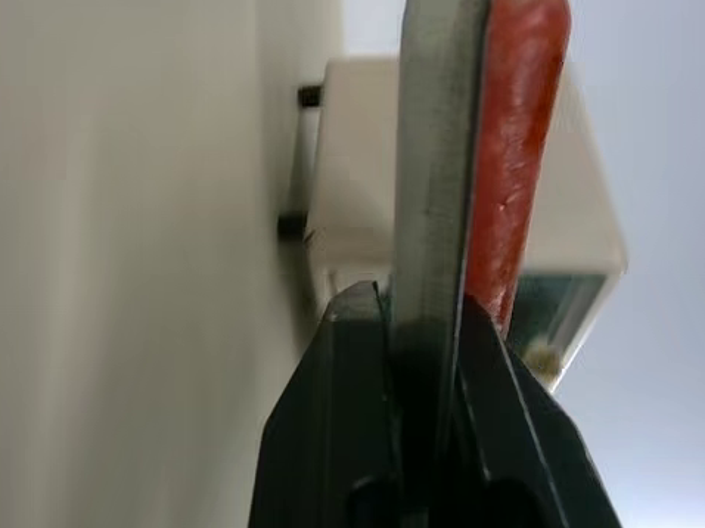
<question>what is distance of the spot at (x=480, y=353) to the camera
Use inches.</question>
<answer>2.7 in.</answer>
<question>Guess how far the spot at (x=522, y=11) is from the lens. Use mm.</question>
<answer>75 mm.</answer>
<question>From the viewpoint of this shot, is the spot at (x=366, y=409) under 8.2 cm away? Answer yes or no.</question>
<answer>Yes</answer>
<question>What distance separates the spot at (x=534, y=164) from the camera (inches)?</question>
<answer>Looks like 3.5 in.</answer>
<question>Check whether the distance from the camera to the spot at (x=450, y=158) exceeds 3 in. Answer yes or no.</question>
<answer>No</answer>
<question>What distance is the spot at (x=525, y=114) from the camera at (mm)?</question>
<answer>Its depth is about 83 mm.</answer>
